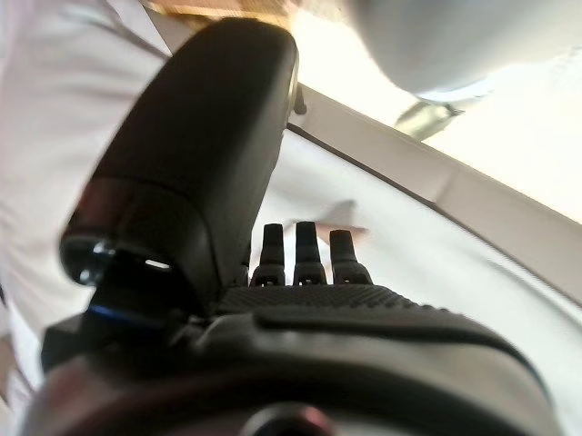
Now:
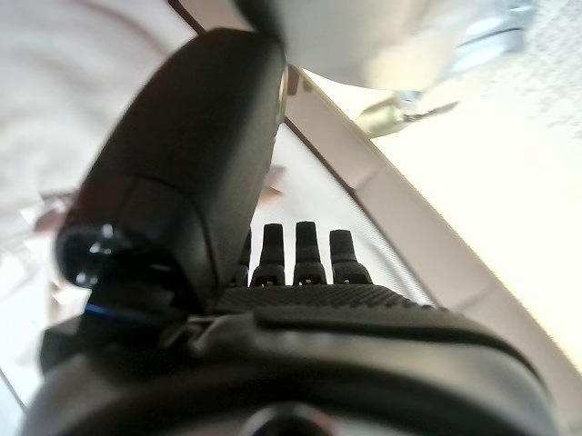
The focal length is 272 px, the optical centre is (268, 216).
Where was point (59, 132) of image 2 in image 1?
hidden
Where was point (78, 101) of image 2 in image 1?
hidden
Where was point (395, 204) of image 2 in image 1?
[487, 207]
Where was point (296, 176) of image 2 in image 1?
[371, 204]
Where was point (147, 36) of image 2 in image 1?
hidden
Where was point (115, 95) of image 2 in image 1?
hidden
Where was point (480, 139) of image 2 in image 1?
[550, 112]
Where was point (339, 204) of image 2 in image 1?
[428, 223]
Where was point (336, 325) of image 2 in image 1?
on the gripper
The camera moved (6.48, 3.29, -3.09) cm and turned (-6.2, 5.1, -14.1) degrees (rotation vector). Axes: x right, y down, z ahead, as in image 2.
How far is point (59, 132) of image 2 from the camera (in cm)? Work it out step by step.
In image 1: hidden, so can't triangulate
Depth by eye ~ 35.1 cm
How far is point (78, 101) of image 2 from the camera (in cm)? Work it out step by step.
In image 1: hidden, so can't triangulate
Depth by eye ~ 36.4 cm
